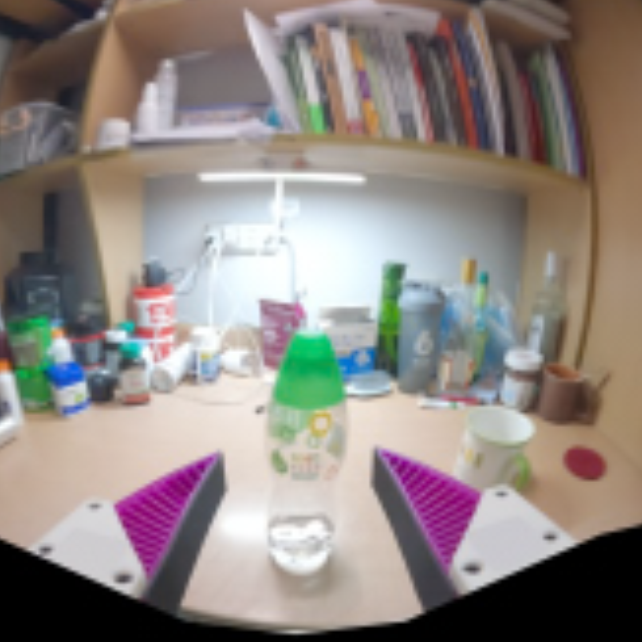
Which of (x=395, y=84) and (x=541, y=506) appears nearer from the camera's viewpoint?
(x=541, y=506)

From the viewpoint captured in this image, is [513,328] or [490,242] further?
[490,242]

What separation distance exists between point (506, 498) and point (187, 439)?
47.8 cm

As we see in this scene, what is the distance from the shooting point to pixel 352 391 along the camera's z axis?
650 mm

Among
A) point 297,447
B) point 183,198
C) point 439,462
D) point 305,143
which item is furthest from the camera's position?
point 183,198

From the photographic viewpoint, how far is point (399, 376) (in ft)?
2.220

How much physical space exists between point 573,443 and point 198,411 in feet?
2.212

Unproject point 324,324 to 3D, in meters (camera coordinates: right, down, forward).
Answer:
(0.008, 0.007, 0.663)

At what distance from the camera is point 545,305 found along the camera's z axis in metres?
0.613

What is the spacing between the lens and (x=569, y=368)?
56.2 cm

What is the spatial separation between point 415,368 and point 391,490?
0.551 meters

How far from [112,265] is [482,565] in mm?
766

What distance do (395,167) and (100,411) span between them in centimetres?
73.3

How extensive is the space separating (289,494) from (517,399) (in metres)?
0.522

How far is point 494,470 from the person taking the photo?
13.73 inches

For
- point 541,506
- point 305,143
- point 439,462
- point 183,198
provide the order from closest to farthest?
point 541,506
point 439,462
point 305,143
point 183,198

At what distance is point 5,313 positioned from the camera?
1.809 feet

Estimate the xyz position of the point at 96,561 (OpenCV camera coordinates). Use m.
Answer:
(-0.057, 0.063, 0.057)

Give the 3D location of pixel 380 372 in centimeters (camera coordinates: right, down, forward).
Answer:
(12.3, 10.5, 70.3)

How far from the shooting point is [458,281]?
2.974 ft

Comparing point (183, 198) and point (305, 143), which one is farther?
point (183, 198)

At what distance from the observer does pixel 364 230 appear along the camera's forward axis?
0.876 meters

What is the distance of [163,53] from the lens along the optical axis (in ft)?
1.968
